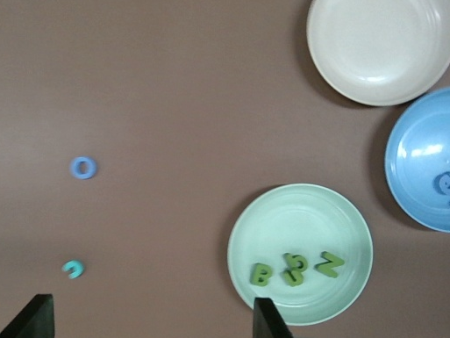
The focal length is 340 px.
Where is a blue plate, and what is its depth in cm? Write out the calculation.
Location: (419, 154)
Opposite edges: (419, 99), (419, 222)
Size in the image = 222 − 99 = 123 px
Actual size ≈ 16.2 cm
Distance from the camera = focal length × actual size ÷ size in the image = 340 × 16.2 ÷ 123 = 44.8 cm
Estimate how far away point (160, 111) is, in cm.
47.6
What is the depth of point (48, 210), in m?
0.486
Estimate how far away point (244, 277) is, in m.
0.471
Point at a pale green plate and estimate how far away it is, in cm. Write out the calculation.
Location: (302, 219)
Opposite edges: (236, 222), (366, 283)
Size in the image = √((366 − 236)² + (283 − 222)²) = 144 px
Actual size ≈ 18.9 cm
Distance from the camera = focal length × actual size ÷ size in the image = 340 × 18.9 ÷ 144 = 44.6 cm
